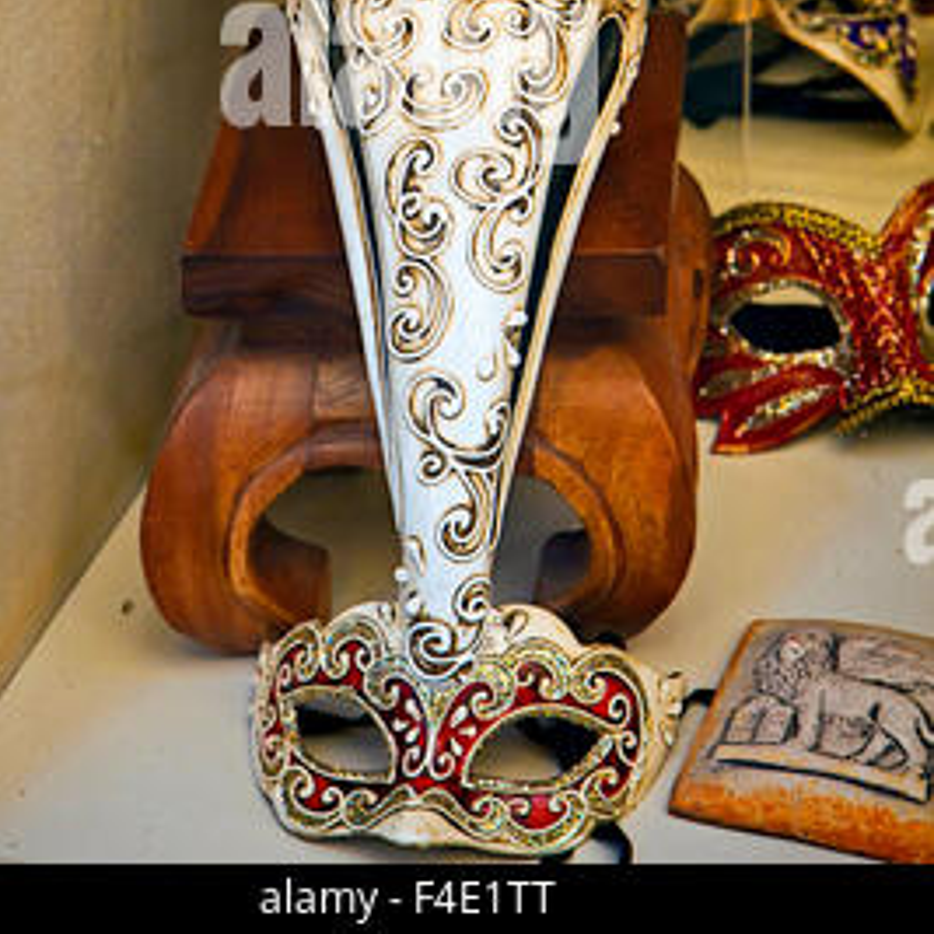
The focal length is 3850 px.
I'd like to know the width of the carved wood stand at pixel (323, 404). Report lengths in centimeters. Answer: Around 20 cm, I'd say.
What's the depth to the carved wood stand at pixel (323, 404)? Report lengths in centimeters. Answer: It's roughly 137 cm from the lens.
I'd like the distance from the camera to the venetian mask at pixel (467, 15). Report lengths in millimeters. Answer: It's roughly 1322 mm from the lens.
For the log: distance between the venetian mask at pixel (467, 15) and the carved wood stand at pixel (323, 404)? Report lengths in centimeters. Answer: Straight line: 15 cm.
